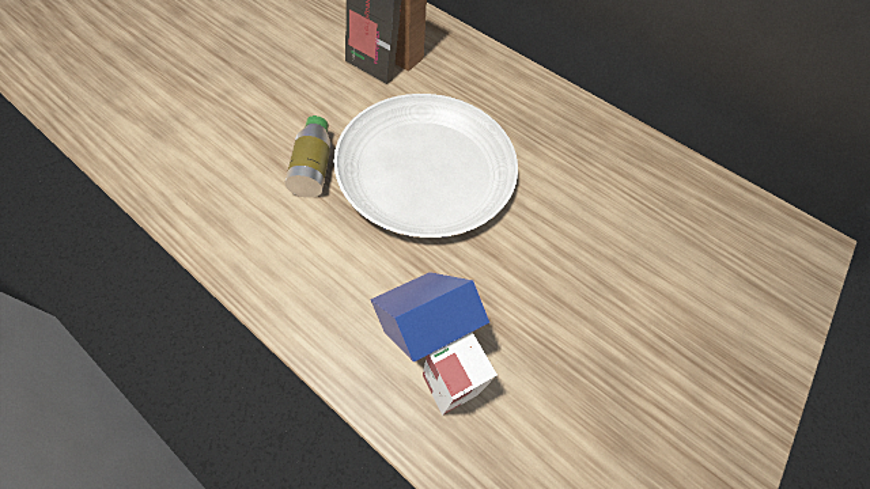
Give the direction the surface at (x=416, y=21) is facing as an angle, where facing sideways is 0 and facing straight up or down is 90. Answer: 0°
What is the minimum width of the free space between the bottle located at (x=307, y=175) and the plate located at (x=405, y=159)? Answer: 0.8 centimetres
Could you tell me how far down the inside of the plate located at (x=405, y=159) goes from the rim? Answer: 2.4 centimetres
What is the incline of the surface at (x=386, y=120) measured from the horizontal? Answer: 32°
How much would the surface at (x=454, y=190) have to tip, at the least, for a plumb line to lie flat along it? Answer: 90°
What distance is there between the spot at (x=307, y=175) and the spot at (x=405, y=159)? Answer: 13.9 centimetres
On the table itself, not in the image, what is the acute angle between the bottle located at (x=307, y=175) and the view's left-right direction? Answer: 89°
